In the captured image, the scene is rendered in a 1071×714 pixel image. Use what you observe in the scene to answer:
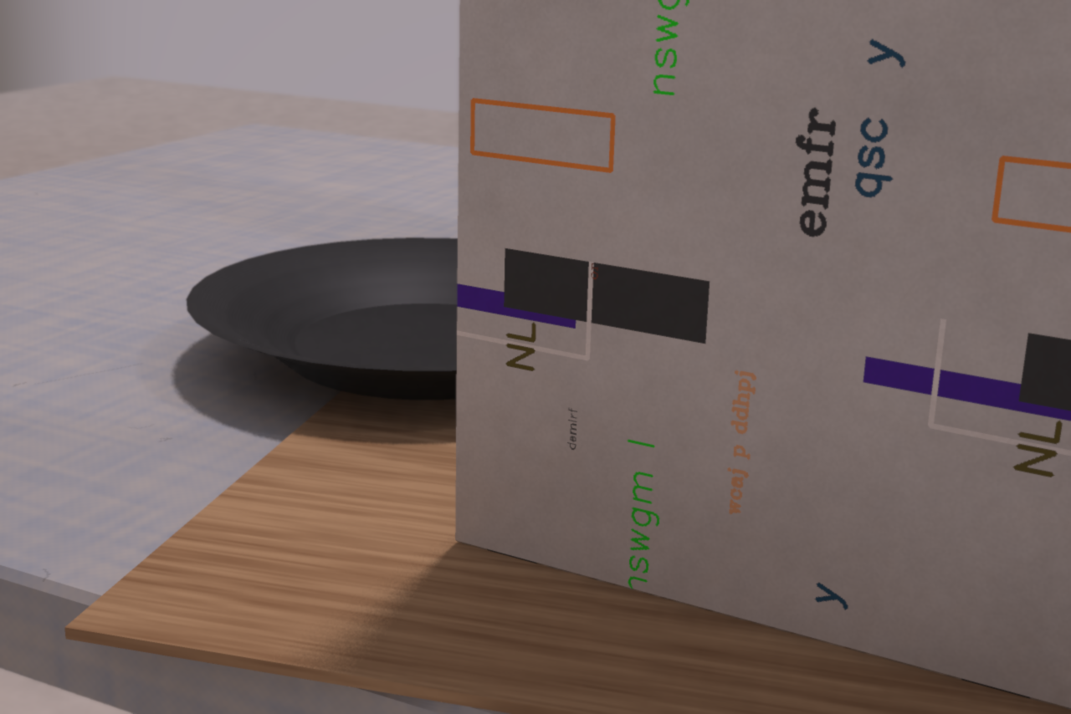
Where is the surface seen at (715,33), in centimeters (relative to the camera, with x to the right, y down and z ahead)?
(3.4, -6.1, 26.8)

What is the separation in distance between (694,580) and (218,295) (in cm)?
21.7

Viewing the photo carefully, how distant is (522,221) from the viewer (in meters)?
0.300

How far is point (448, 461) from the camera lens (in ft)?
1.240

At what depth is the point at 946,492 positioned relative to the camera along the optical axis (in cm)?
27.1

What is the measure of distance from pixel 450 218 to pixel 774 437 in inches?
15.27

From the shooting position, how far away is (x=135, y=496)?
35.9 centimetres

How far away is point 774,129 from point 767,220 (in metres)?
0.017

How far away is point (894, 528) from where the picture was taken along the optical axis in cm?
27.8

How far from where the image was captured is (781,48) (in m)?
0.263

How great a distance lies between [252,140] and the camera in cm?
83.1

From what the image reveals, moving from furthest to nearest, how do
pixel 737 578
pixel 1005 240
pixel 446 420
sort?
pixel 446 420, pixel 737 578, pixel 1005 240

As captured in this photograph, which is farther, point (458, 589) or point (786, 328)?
point (458, 589)

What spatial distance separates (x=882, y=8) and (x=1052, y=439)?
83 mm

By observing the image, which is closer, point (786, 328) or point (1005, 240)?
point (1005, 240)

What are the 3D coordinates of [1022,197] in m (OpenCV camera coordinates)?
(0.084, -0.028, 0.250)

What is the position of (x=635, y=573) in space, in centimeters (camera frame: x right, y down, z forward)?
(2.2, 4.7, 31.0)

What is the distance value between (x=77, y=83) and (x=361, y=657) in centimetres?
630.0

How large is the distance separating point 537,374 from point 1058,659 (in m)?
0.118

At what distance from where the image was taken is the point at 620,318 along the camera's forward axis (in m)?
0.295

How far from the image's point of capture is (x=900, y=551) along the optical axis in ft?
0.914

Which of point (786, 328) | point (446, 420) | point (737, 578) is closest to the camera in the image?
point (786, 328)
